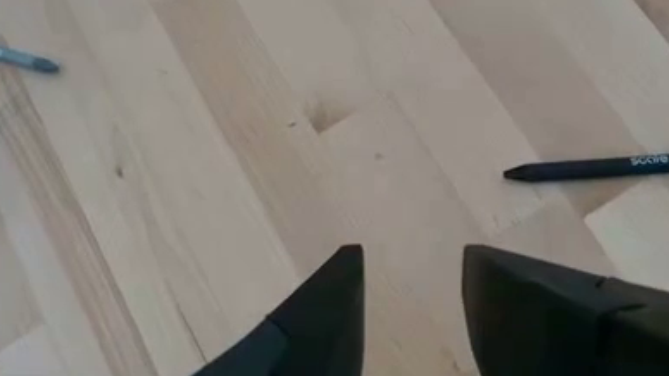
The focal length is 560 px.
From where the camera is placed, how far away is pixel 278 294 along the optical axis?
12.16 inches

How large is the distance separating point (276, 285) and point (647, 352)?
26.4cm

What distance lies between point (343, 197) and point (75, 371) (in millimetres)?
177

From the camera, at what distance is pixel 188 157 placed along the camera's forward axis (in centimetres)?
33.4

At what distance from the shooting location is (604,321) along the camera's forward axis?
0.063 m

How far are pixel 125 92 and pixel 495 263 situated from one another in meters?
0.304

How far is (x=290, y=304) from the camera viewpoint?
81mm

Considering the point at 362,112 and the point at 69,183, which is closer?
the point at 362,112

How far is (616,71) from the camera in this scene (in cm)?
29.4

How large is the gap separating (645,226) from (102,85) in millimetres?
319

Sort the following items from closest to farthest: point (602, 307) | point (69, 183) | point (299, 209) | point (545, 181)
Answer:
1. point (602, 307)
2. point (545, 181)
3. point (299, 209)
4. point (69, 183)

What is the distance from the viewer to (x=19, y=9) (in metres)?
0.376

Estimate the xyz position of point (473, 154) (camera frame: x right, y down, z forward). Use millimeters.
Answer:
(75, -18, 301)

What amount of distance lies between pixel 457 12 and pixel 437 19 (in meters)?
0.012

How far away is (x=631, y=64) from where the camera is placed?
0.293 meters

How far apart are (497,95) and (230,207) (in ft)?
0.526

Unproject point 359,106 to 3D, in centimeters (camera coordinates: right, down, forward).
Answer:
(1.5, -4.6, 31.9)

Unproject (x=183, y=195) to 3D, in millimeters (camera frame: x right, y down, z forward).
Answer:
(-85, 4, 330)

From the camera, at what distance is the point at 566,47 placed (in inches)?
11.87

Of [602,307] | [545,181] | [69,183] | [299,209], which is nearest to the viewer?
[602,307]

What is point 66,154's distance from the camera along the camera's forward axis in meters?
0.350

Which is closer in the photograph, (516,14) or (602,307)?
(602,307)

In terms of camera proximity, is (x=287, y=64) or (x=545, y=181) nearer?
(x=545, y=181)
